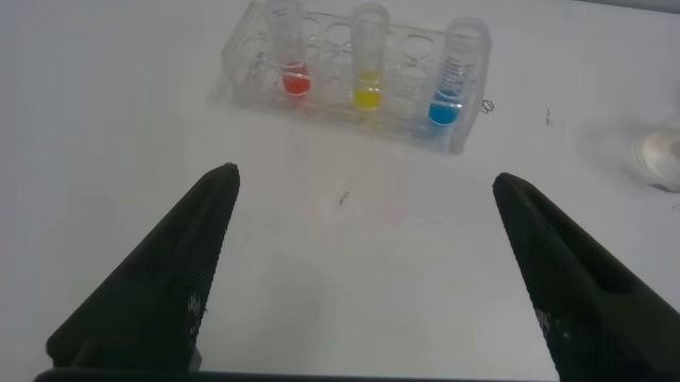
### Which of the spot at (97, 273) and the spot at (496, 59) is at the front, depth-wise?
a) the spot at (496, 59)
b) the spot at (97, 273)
b)

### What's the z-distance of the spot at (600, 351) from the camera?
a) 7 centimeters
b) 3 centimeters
a)

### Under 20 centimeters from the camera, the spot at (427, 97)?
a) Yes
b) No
b)

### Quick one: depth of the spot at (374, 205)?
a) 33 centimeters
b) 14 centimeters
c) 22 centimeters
a)

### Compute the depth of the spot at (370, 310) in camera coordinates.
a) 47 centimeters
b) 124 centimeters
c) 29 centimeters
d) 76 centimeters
c)

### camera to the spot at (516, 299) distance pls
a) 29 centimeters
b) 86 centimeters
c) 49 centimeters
a)

